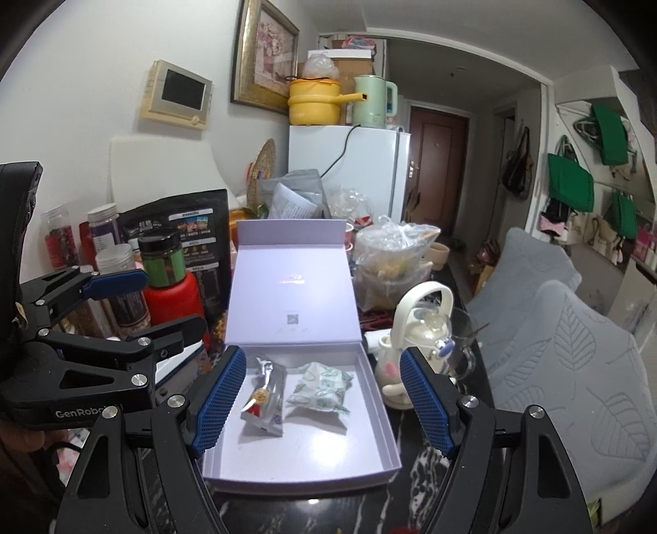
Tell me if the point at (233, 482) is beyond 20 inches from the camera.

no

How much more remote from the camera is the point at (164, 192) than the point at (242, 315)? In inches, please. Roughly is fine.

3 inches

Does the point at (340, 309) lie beyond 8.2 inches of the camera?

yes

Calculate the distance from the point at (164, 192) to the point at (340, 309). In inches, please. Roughly is fine.

19 inches

Next: the point at (275, 231) or the point at (244, 331), which is closer to the camera?

the point at (244, 331)

